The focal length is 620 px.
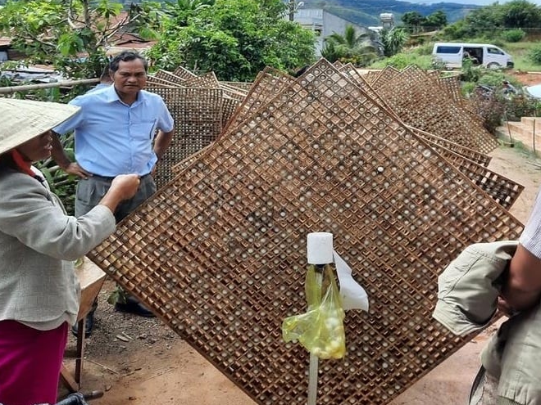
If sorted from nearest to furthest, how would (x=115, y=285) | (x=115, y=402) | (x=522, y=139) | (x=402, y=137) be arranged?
(x=402, y=137) → (x=115, y=402) → (x=115, y=285) → (x=522, y=139)

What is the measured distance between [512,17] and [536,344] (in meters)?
50.1

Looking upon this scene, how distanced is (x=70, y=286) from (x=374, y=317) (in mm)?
1222

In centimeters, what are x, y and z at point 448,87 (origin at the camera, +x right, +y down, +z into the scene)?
(235, -152, 808)

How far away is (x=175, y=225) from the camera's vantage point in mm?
2568

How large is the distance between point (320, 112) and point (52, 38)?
272 inches

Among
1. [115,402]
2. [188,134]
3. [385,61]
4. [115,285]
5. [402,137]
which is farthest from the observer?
[385,61]

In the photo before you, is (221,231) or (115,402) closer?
(221,231)

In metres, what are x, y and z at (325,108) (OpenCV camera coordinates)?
(0.22, -0.38, 2.47)

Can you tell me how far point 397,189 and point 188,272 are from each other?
3.04ft

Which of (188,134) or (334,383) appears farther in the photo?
(188,134)

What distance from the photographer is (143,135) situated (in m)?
4.31

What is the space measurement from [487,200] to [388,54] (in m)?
38.9

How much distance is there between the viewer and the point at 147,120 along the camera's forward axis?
435 cm

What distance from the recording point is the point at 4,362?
2306 millimetres

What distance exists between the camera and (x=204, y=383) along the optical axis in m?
3.70

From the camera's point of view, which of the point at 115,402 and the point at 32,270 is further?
the point at 115,402

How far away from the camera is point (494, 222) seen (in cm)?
242

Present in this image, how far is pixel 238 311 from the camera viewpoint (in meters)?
2.60

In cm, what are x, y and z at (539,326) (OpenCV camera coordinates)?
(72, 33, 165)

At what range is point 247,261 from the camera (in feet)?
8.43

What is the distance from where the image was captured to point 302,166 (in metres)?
2.51

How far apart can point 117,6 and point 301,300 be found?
625 centimetres
